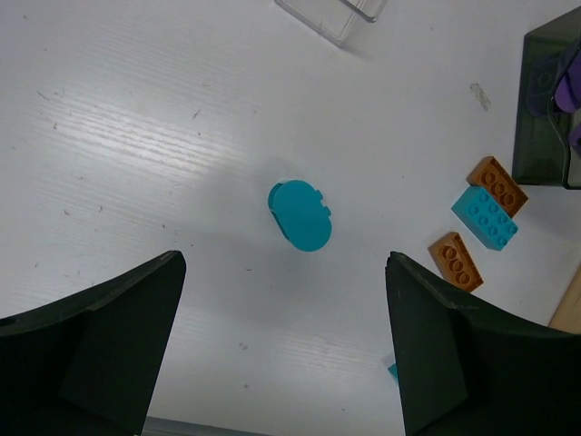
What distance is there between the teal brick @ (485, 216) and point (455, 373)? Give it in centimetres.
31.3 centimetres
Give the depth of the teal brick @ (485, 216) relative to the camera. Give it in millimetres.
346 millimetres
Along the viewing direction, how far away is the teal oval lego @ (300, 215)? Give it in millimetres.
297 millimetres
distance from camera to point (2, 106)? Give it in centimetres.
27.1 centimetres
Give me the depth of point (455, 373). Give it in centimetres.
7.5 centimetres
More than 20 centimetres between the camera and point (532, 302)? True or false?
true
